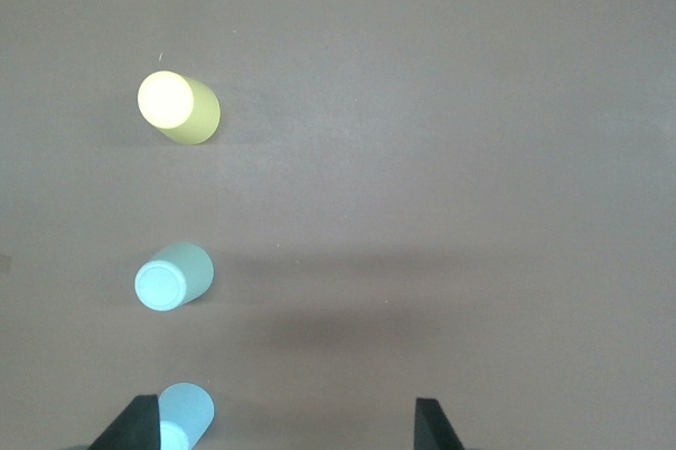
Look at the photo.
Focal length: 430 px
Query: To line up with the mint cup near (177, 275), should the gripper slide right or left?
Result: left
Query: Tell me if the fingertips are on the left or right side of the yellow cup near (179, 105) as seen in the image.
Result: right
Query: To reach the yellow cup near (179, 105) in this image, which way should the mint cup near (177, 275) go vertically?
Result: up
